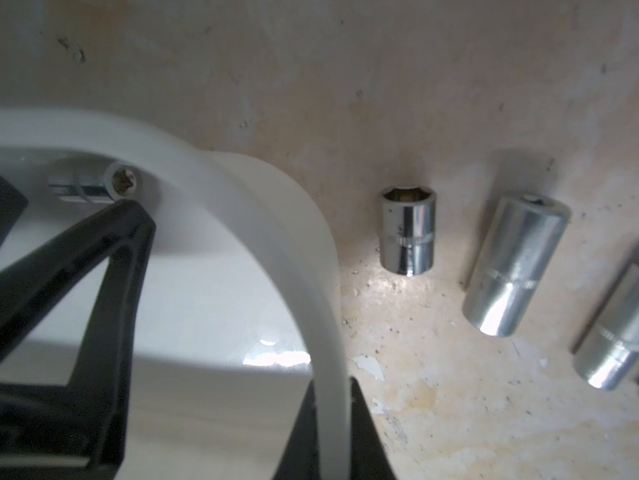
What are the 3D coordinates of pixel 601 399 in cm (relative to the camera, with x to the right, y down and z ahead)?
(13.0, 6.9, 12.9)

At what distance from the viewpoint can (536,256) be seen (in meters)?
0.088

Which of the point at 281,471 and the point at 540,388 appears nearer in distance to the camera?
the point at 281,471

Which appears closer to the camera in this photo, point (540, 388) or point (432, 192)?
point (432, 192)

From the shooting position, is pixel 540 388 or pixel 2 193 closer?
pixel 2 193

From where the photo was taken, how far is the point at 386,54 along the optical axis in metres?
0.089

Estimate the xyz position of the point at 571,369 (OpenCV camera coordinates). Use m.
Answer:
(0.113, 0.054, 0.126)

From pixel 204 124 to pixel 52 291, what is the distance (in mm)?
68

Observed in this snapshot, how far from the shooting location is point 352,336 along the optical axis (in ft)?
0.452

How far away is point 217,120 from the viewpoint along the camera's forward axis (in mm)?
106

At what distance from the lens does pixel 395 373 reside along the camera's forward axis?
14.3 cm

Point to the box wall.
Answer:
(302, 232)

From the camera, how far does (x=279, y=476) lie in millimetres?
61

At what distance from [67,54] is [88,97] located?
0.047ft

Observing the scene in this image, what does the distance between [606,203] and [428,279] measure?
0.064m

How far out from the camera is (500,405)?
0.141 metres

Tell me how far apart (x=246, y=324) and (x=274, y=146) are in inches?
3.11

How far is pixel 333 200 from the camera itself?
0.365 feet
